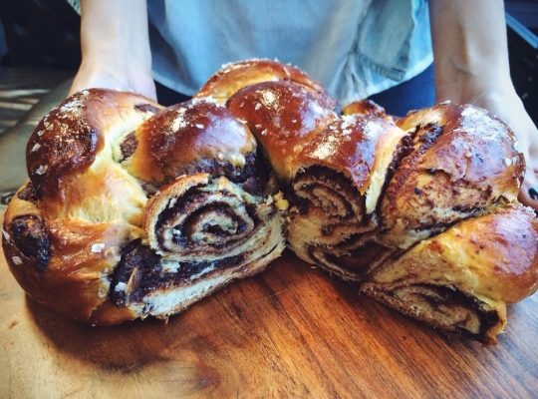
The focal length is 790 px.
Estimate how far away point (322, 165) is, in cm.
49.7
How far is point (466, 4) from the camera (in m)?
0.623
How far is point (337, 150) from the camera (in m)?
0.495
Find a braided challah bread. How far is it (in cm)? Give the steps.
Location: (138, 206)
Edge pixels: (5, 230), (268, 185)
Apparent size = √((268 − 5)² + (230 − 185)²) = 267 px
True size ≈ 17.0 cm
Distance from the camera = focal length × true size / apparent size = 790 × 17.0 / 267 = 50.3 cm
